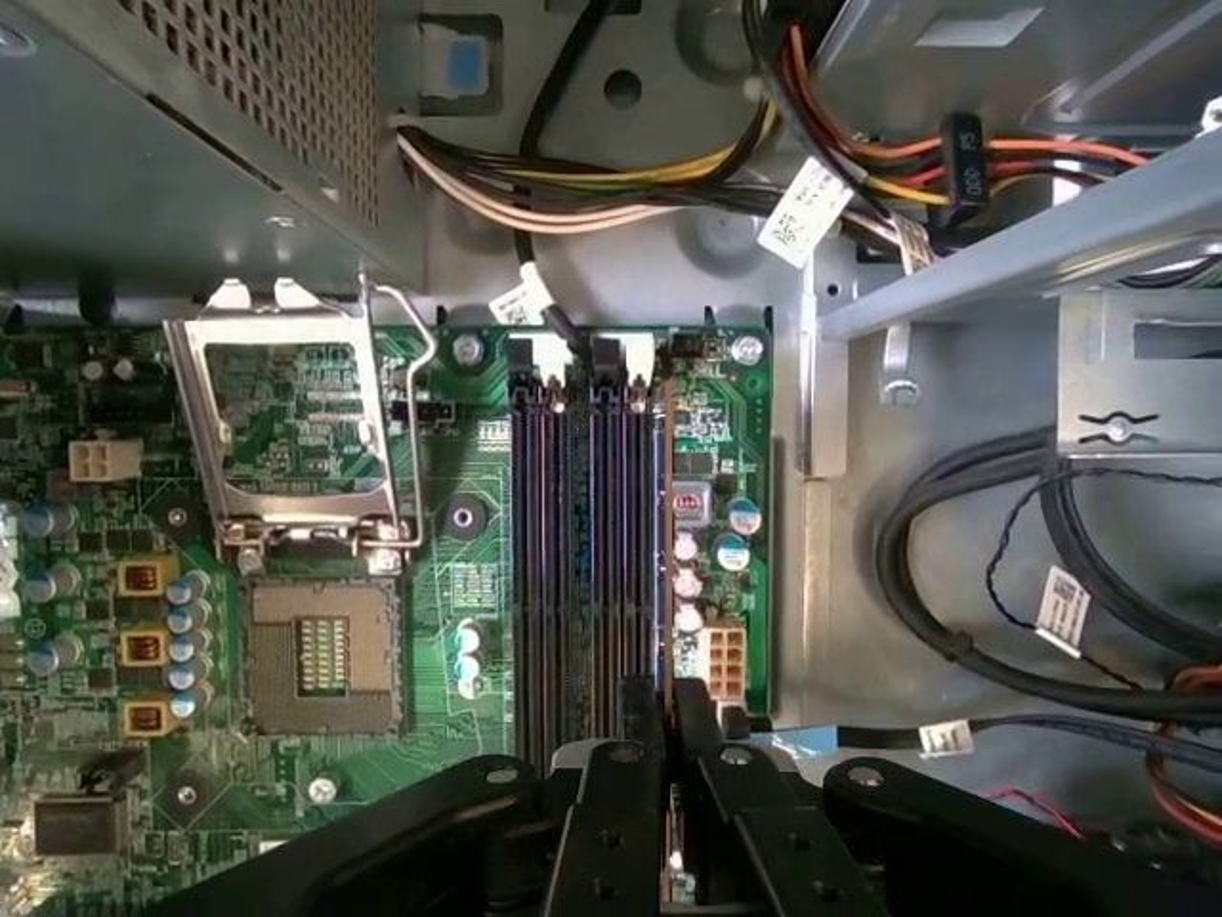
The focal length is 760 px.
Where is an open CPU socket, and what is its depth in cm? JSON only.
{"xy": [323, 661], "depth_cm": 19.8}
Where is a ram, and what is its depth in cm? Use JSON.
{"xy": [665, 553], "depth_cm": 18.8}
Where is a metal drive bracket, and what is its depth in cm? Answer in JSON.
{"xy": [1072, 232], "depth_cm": 9.1}
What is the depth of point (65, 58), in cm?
7.0
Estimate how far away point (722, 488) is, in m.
0.197
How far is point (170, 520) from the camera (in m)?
0.195
